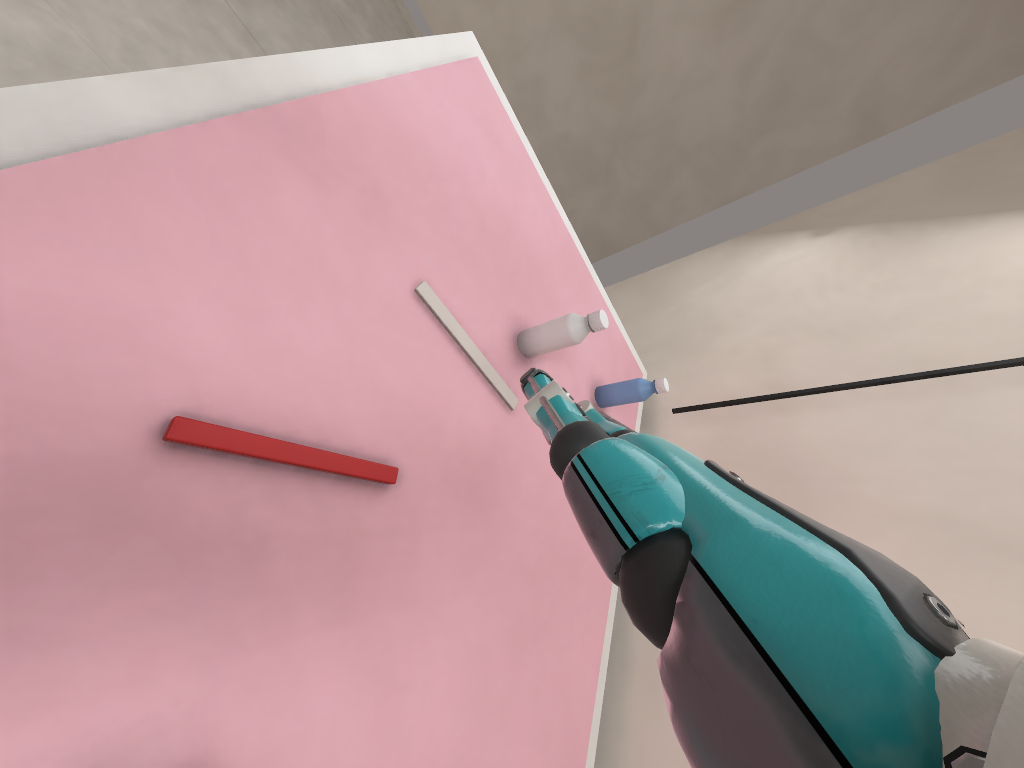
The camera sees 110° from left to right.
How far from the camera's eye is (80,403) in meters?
0.196

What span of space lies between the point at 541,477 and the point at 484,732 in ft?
0.892

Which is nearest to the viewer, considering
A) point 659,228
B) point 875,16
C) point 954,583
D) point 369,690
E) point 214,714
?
point 214,714

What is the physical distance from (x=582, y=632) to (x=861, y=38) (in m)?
3.019

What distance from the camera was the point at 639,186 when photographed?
2.625 metres

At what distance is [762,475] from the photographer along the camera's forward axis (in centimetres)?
68.8

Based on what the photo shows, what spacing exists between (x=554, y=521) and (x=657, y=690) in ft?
1.037

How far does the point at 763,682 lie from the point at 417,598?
0.354 m

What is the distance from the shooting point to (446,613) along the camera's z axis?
13.70 inches

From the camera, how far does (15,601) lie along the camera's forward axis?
16.9cm

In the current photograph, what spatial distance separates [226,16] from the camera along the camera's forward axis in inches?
54.48

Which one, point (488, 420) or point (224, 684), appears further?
point (488, 420)

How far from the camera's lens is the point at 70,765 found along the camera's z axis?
17.2 centimetres

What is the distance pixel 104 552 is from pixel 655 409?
38.48 inches

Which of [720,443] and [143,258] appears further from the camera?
[720,443]

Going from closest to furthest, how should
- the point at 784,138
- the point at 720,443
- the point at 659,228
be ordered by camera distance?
the point at 720,443 < the point at 784,138 < the point at 659,228

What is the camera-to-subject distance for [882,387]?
682 mm

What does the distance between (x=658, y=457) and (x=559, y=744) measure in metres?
0.557

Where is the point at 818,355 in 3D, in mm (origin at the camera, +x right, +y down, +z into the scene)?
(689, -64, 807)

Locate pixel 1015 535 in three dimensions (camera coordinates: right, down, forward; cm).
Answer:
(64.8, 19.5, 46.2)

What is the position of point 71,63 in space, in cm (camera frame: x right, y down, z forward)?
(-125.6, -91.4, 102.4)

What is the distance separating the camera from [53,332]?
194 mm
